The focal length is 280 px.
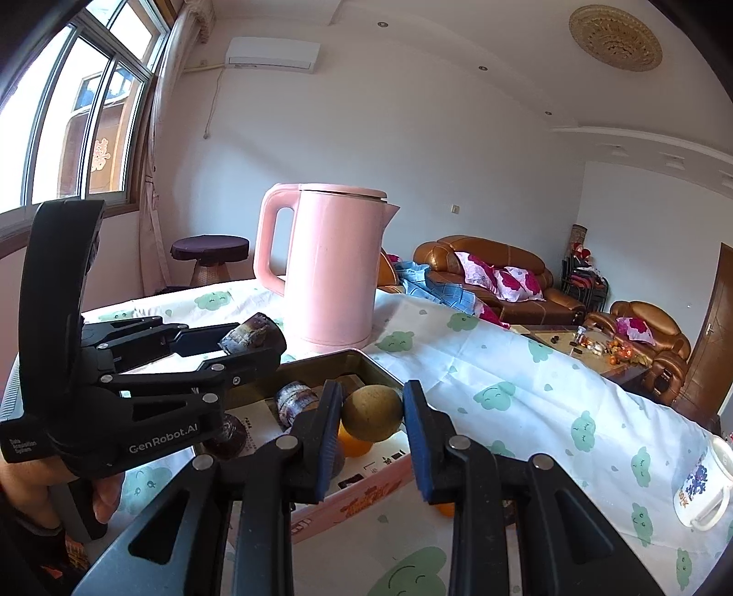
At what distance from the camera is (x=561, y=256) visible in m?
3.61

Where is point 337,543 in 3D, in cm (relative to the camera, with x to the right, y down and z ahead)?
(-2.3, 16.0, 15.0)

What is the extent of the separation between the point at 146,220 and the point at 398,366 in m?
2.24

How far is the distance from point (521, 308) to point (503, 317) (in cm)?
29.7

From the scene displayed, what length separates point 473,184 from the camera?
2.72 m

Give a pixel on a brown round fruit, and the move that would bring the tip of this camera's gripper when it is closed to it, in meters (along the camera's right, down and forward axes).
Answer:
(372,413), offset (0.000, 0.003, -0.019)

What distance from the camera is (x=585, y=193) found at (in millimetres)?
3244

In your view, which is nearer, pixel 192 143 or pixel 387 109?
pixel 192 143

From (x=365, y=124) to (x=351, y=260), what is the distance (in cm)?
243.7

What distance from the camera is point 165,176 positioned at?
1705 millimetres

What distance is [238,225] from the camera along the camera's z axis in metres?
2.15

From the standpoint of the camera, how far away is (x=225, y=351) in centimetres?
16.0

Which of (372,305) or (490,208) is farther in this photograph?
(490,208)

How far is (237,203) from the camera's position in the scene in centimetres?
206.9

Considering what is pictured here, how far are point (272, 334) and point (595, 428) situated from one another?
1.362ft

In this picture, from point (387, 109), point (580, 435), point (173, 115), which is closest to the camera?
point (580, 435)

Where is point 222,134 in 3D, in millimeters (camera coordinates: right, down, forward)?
(-1236, -1522, 1762)

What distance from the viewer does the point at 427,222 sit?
271.9 cm
